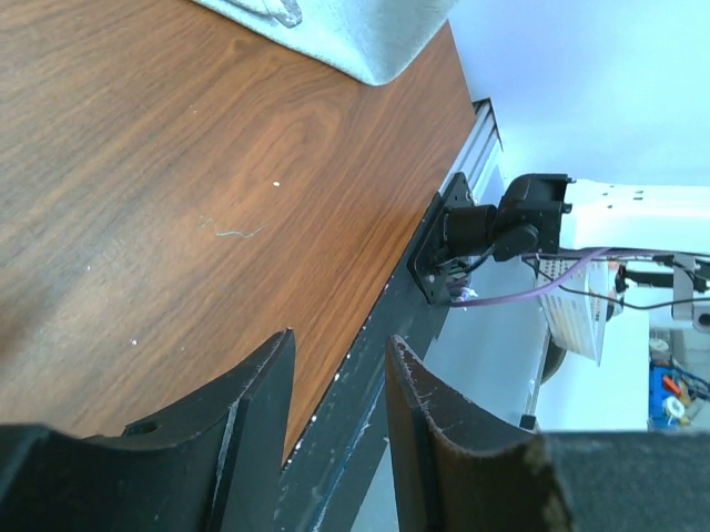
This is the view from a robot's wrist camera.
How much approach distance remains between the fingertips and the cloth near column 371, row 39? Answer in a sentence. The along-axis distance from the fingertips to the cloth near column 371, row 39 works out to 13.5 inches.
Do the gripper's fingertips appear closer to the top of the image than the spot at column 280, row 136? No.
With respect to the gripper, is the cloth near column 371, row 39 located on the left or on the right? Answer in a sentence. Relative to the end effector, the cloth near column 371, row 39 falls on the right.
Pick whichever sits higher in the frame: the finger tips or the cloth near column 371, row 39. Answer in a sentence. In the frame, the cloth near column 371, row 39 appears higher than the finger tips.
